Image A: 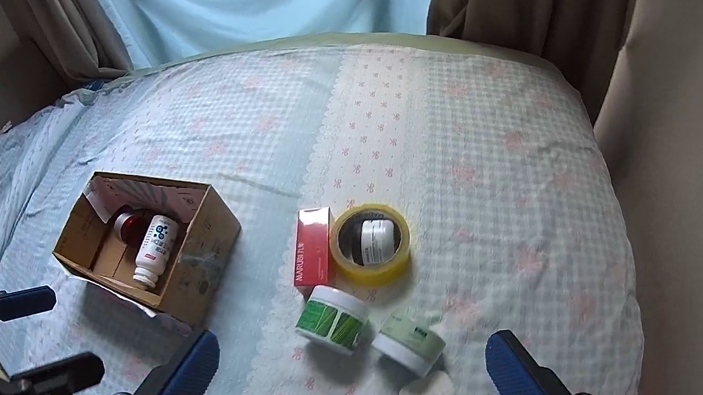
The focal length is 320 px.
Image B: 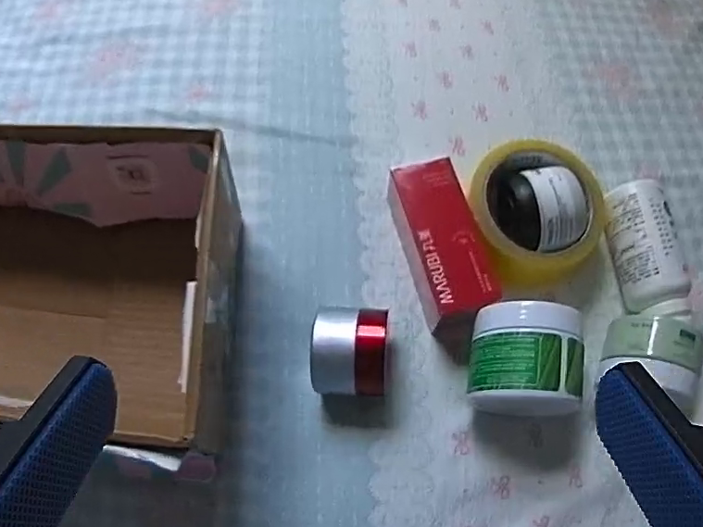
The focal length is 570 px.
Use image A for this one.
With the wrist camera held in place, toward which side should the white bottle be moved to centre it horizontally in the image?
right
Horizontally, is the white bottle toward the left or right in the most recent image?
right
